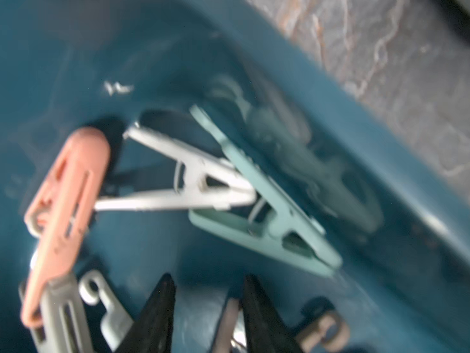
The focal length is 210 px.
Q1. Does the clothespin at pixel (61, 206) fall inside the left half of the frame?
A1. yes

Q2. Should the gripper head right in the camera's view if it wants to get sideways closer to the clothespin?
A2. no

